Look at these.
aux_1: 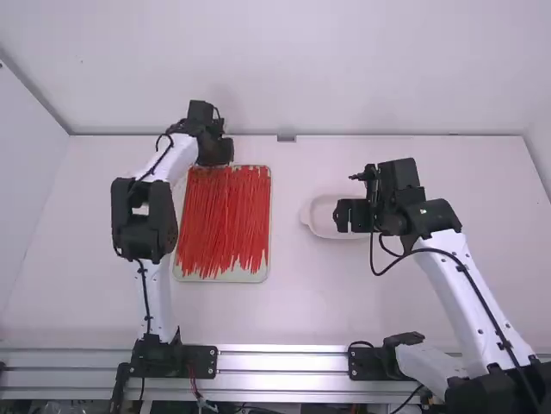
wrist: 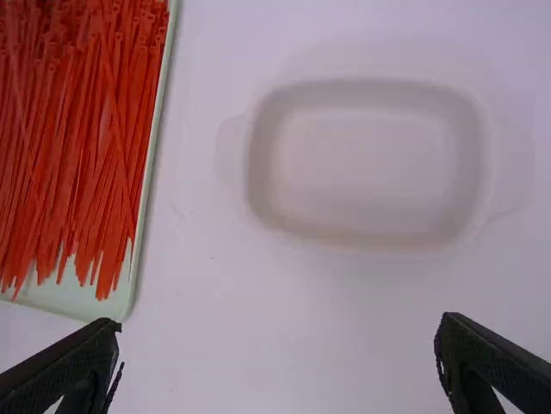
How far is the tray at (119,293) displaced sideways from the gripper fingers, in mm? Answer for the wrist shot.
Left 166 millimeters.
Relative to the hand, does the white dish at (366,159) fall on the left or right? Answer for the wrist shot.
Right.
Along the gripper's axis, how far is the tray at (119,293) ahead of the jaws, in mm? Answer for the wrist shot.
207 millimeters.
